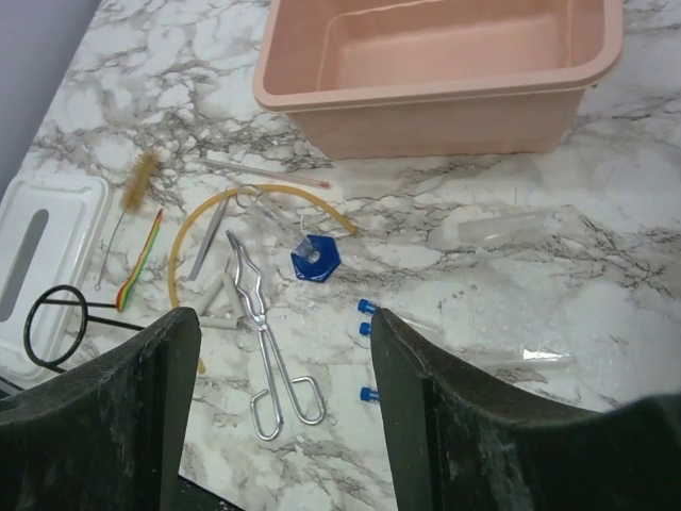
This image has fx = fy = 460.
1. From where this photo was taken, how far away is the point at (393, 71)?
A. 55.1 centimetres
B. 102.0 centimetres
A
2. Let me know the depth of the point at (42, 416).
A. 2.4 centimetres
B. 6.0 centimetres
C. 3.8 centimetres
B
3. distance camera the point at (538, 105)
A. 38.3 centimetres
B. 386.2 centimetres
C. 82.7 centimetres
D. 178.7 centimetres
A
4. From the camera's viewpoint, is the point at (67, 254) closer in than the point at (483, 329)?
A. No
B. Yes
A
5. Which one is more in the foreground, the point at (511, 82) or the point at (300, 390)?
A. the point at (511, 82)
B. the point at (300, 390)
A
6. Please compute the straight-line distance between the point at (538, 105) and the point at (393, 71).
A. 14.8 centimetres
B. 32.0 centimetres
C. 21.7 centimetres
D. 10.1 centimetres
C
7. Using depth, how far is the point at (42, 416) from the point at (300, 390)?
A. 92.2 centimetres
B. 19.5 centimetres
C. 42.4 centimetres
C
